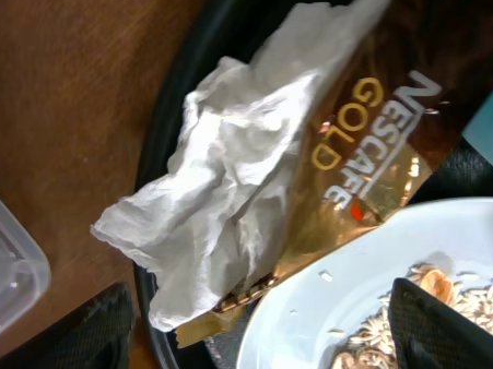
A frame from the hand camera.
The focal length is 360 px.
Input: Would the gripper fingertips undershoot the plate at [480, 236] given a forward move of 80 millimetres?
Output: no
Input: With the white napkin at [196, 227] as reference, answer right or left: where is the plate at [480, 236] in the image?
Output: right
Input: Will moving the gripper forward by 58 millimetres overshoot the white napkin at [196, 227] at the fingertips?
Output: yes
